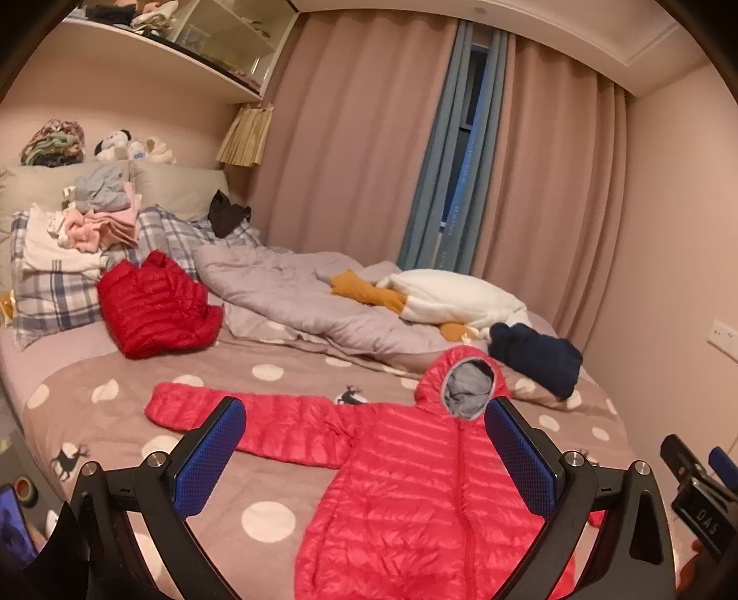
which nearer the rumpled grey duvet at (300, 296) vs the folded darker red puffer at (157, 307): folded darker red puffer
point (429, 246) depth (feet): 4.5
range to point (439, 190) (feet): 4.2
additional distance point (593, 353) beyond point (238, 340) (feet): 1.9
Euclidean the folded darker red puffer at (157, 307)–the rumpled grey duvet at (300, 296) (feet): 1.5
